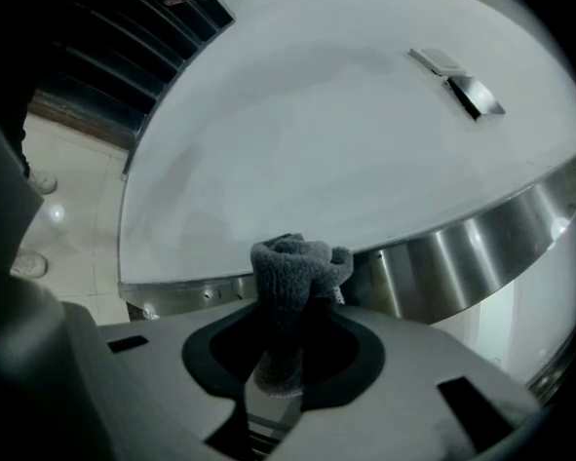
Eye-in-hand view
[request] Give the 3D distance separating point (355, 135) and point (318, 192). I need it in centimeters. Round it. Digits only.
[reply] 8
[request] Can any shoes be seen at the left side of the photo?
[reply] Yes, light-coloured shoes can be seen on the floor at the left.
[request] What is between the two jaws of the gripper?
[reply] A fuzzy grey cloth is between the gripper's jaws.
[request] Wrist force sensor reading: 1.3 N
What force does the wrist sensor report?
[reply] 1.3 N
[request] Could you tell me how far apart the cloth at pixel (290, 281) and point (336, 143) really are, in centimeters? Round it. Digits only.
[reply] 16
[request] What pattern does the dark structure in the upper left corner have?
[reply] Parallel slats or ridges
